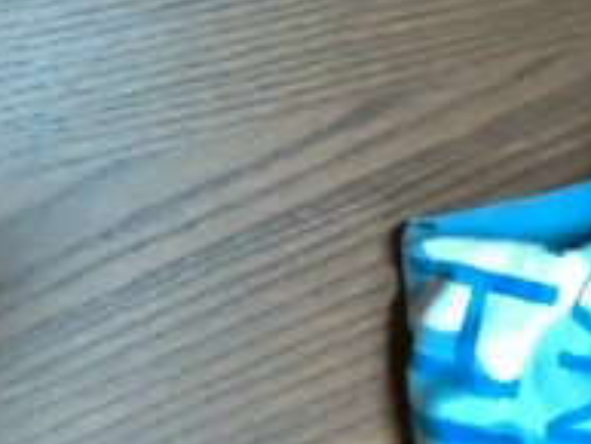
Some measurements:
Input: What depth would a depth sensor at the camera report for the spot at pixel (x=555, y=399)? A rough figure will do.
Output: 36cm
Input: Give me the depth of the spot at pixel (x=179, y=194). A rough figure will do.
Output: 35cm
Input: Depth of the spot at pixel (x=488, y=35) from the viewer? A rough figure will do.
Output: 39cm
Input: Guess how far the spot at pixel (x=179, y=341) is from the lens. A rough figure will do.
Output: 35cm
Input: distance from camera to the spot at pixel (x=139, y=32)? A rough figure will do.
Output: 34cm
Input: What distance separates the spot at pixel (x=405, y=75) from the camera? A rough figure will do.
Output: 38cm
